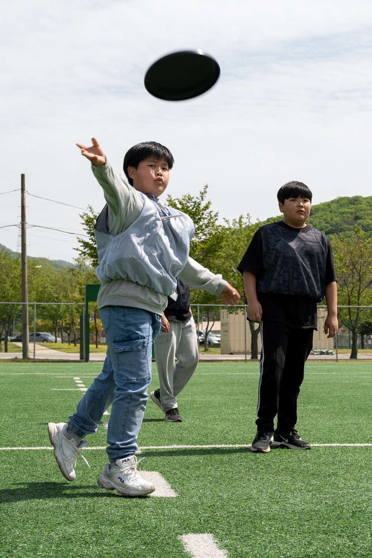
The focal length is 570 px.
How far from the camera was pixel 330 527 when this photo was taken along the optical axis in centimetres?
239

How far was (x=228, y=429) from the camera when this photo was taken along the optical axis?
5168 millimetres

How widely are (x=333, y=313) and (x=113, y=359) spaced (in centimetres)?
218

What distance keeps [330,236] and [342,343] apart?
31.2 feet

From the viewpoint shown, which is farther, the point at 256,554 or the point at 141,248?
the point at 141,248

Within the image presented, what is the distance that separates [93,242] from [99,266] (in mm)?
22514

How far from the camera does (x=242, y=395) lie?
8164mm

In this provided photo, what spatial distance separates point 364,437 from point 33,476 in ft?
8.97

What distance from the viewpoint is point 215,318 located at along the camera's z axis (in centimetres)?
6284

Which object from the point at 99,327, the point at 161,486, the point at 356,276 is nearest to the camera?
the point at 161,486

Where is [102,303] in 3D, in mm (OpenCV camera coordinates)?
(-449, 131, 3076)

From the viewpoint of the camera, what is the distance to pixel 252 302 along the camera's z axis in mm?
4367

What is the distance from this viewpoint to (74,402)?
7121 mm

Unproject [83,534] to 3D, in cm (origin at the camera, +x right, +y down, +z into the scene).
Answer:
(-41, 102, 229)

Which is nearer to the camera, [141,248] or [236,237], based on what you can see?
[141,248]

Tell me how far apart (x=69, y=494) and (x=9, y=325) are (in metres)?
28.6

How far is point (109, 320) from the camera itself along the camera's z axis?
3.05 m

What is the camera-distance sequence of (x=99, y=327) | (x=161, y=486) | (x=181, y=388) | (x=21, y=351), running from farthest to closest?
(x=99, y=327)
(x=21, y=351)
(x=181, y=388)
(x=161, y=486)

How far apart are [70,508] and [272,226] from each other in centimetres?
268

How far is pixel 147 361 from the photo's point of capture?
10.1 feet

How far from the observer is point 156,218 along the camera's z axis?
3.11 metres

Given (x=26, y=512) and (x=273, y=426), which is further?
(x=273, y=426)

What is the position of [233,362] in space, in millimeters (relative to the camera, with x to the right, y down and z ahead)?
(1743, 3079, 21188)
